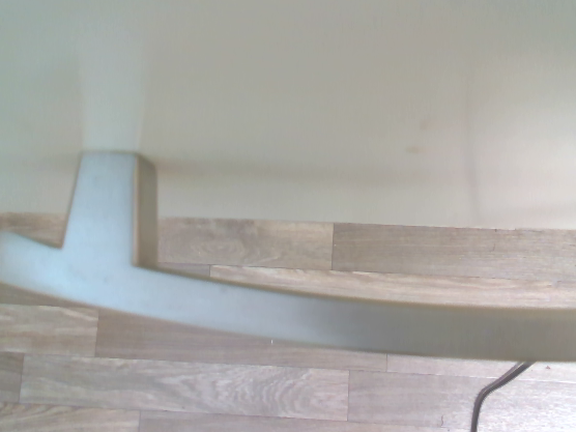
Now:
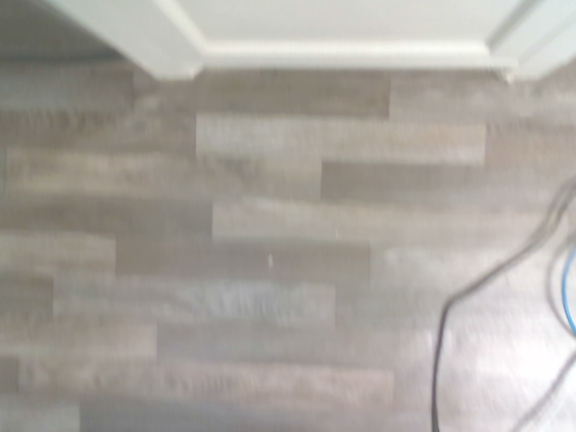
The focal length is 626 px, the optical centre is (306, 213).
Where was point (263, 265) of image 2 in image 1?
[265, 346]
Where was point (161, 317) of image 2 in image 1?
[144, 407]
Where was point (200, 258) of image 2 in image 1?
[193, 337]
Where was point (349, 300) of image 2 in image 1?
[364, 390]
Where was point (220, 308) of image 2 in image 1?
[213, 397]
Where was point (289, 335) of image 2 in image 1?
[293, 431]
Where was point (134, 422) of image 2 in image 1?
out of view
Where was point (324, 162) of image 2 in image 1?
[337, 228]
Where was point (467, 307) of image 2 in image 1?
[503, 400]
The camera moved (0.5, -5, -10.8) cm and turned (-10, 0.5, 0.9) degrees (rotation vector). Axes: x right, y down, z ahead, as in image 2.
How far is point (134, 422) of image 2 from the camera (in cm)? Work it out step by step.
In image 1: out of view, so can't triangulate
Depth by eye ≈ 98.7 cm
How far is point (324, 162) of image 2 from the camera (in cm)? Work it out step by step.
In image 1: (337, 228)
Lens distortion: small
Without the rotation = (337, 228) rotated by (10, -0.5, -0.9) degrees = (331, 118)
Parallax in y = 118 − 162 = -44 px
Pixels from centre = 118 − 213 = -95 px
Depth = (focal length × move down − pixels from centre × move ahead) ÷ parallax = (626 × (-5) − (-95) × (-10.8)) ÷ (-44) = (-3130 − 1026) ÷ (-44) = -4156 ÷ (-44) = 94.5 cm
